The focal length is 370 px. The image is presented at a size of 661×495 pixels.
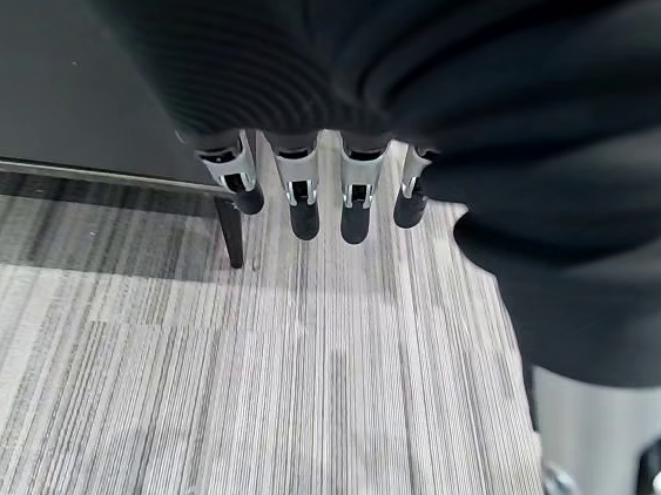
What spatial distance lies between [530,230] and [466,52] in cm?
2.9

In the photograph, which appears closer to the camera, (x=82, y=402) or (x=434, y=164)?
(x=434, y=164)

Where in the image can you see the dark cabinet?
(66, 73)

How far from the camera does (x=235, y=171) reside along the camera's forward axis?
0.137 meters

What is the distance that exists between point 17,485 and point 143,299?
30.1 centimetres

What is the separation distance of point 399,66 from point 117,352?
2.201ft

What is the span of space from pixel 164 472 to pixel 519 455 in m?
0.592

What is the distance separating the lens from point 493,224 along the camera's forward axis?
6.5 centimetres

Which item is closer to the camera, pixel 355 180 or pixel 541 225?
pixel 541 225

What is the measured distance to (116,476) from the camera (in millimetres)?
505

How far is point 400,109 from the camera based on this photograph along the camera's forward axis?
0.219ft

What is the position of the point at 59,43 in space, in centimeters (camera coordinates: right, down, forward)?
(-25.0, -18.7, 36.5)

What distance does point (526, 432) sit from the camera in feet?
2.119

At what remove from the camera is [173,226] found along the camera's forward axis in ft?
2.385

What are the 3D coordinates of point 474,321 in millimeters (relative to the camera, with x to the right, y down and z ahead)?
(299, 155, 741)

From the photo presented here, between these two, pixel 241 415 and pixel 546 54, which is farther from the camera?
pixel 241 415

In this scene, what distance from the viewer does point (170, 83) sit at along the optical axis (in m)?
0.076

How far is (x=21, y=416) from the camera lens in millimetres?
523
